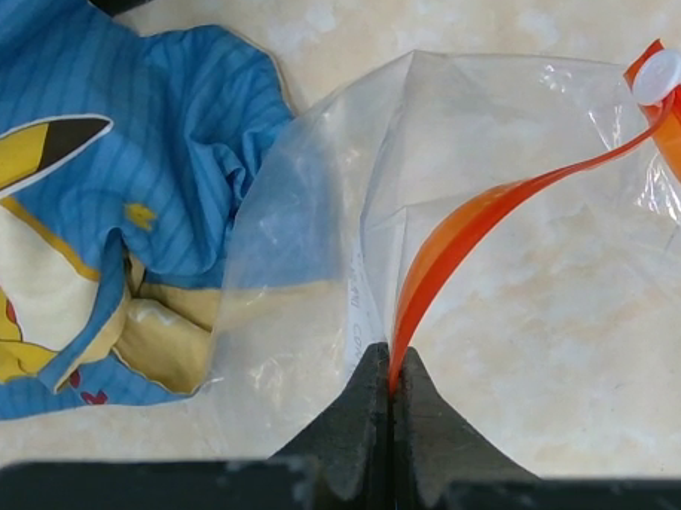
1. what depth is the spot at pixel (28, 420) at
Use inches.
16.5 in
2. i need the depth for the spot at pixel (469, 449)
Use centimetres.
8.1 cm
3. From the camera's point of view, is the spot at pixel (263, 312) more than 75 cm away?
no
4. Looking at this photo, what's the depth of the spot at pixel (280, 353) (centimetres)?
35.5 cm
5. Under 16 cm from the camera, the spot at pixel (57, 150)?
no
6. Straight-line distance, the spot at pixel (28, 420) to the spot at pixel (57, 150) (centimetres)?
21.8 cm
